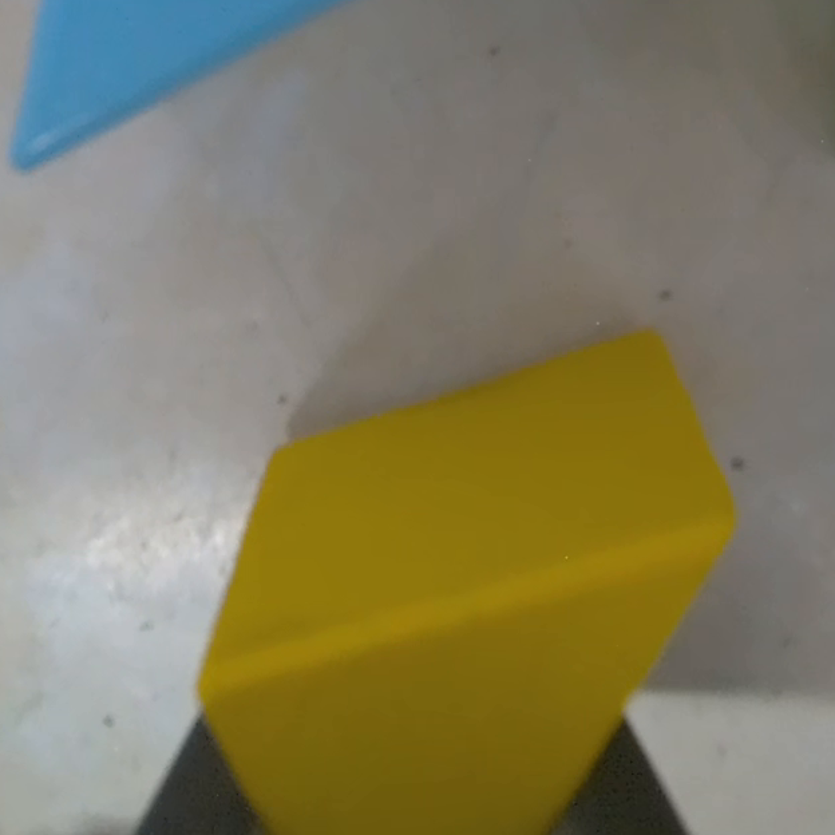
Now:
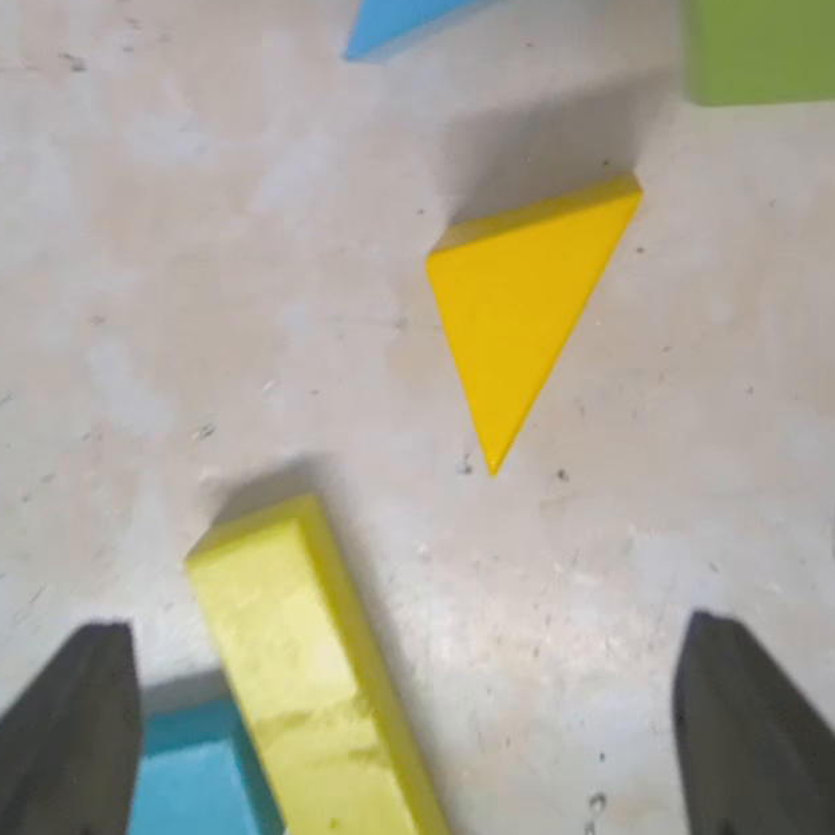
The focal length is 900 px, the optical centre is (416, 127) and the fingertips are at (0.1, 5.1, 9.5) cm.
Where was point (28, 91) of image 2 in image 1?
out of view
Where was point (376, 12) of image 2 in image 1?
[70, 50]
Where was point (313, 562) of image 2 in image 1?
out of view
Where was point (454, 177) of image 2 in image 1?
[338, 330]
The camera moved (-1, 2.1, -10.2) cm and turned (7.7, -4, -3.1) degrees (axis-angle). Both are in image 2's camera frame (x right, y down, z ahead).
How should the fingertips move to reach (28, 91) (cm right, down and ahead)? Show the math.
Same point in image 1: out of view, so can't triangulate
Depth ≈ 20.5 cm
Right of the camera = (x - centre x) · depth / focal length = (28 - 416) · 20.5 / 900 = -8.8 cm
Down from the camera = (y - centre y) · depth / focal length = (91 - 127) · 20.5 / 900 = -0.8 cm
Offset = (right, down, depth) - fingertips = (-8.8, -0.8, 20.5) - (0.1, 5.1, 9.5) = (-8.9, -5.9, 11.0) cm
Would the fingertips close on that exact spot? no
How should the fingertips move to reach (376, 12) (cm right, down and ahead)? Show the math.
Same point in image 1: (70, 50)
Lens distortion: small
With the camera's turn undone = (70, 50) rotated by (-7.7, 4, 3.1) degrees = (143, 155)
Disparity in x = 143 - 376 = -233 px
Pixels from centre = 143 - 416 = -273 px
Depth = (focal length · move right - pixels from centre · move ahead) / disparity = (900 · (-1) - (-273) · (-10.2)) / (-233) = (-900 - 2784.6) / (-233) = -3684.6 / (-233) = 15.8 cm
Right of the camera = (x - centre x) · depth / focal length = (376 - 416) · 15.8 / 900 = -0.7 cm
Down from the camera = (y - centre y) · depth / focal length = (12 - 127) · 15.8 / 900 = -2.0 cm
Offset = (right, down, depth) - fingertips = (-0.7, -2.0, 15.8) - (0.1, 5.1, 9.5) = (-0.8, -7.1, 6.3) cm
Would the fingertips close on that exact spot? no
